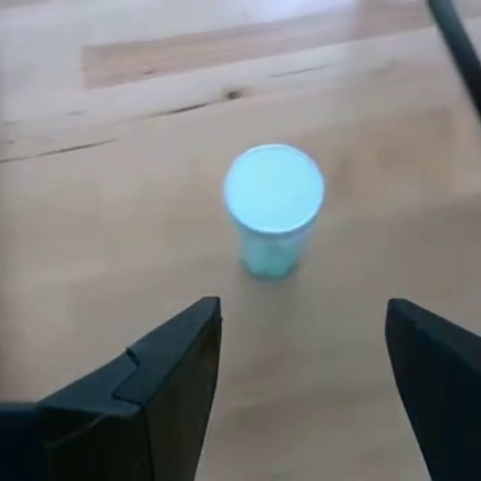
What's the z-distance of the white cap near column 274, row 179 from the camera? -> 11.5 centimetres
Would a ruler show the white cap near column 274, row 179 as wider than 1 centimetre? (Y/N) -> Y
